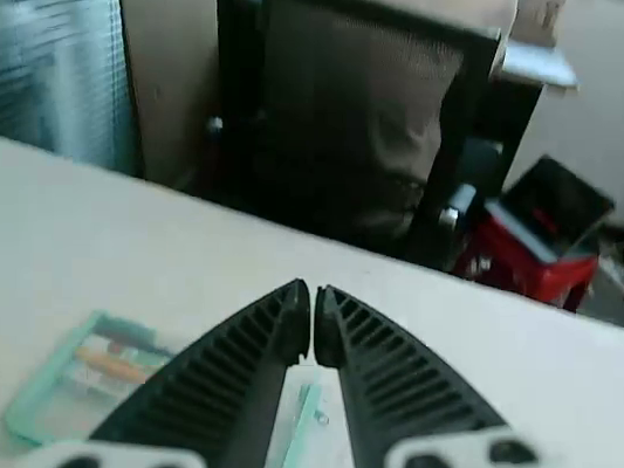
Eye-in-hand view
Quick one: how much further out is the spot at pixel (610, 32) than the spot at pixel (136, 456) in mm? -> 1828 millimeters.
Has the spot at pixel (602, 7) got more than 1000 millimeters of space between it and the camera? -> Yes.
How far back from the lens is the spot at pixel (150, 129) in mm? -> 1580 millimeters.
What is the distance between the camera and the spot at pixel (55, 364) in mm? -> 453 millimeters.
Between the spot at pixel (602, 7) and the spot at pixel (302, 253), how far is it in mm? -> 1860 millimeters.
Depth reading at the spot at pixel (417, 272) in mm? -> 636 millimeters.
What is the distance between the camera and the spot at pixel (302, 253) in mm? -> 623 millimeters.
